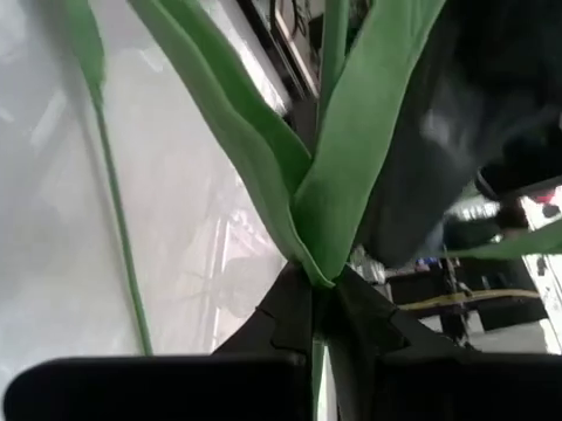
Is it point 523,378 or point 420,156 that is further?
point 420,156

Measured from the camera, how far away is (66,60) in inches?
8.74

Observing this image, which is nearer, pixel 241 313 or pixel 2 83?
pixel 2 83

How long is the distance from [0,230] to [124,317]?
3.15 inches

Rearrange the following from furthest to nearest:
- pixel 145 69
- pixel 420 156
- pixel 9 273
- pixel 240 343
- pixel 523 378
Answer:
pixel 145 69 > pixel 9 273 > pixel 420 156 > pixel 240 343 > pixel 523 378

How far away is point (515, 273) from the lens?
277.7cm

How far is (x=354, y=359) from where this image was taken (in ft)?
0.23

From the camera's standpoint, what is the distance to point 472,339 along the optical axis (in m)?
2.94

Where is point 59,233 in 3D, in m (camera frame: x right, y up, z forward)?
(-0.113, -0.012, 0.191)

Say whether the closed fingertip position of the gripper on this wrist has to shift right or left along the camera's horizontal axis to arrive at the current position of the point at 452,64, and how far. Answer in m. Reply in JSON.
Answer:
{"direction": "right", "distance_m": 0.044}

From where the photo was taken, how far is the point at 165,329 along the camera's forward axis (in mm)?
243

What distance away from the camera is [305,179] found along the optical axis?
0.10 metres

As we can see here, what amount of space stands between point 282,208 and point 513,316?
329.3 cm

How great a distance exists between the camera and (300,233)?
0.333 feet

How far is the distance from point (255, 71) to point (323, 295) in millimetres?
461

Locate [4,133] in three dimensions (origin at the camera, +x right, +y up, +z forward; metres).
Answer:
(-0.131, 0.036, 0.178)

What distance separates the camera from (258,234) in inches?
15.64

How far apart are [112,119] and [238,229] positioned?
155 mm

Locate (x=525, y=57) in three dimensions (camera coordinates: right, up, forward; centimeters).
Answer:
(7.9, 5.0, 12.1)

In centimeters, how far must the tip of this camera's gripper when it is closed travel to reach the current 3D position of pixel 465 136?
6.8

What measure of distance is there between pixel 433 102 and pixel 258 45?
0.47 meters

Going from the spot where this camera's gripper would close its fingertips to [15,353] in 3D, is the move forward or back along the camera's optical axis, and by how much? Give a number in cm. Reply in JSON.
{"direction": "forward", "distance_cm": 5.0}

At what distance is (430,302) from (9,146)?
3093mm

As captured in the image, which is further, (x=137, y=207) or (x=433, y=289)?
(x=433, y=289)

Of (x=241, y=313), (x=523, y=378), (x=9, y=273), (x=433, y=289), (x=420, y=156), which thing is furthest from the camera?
(x=433, y=289)

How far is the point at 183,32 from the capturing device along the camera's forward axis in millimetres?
99

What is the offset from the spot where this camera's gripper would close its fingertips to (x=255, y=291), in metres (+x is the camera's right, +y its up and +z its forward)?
(-0.035, -0.059, 0.253)
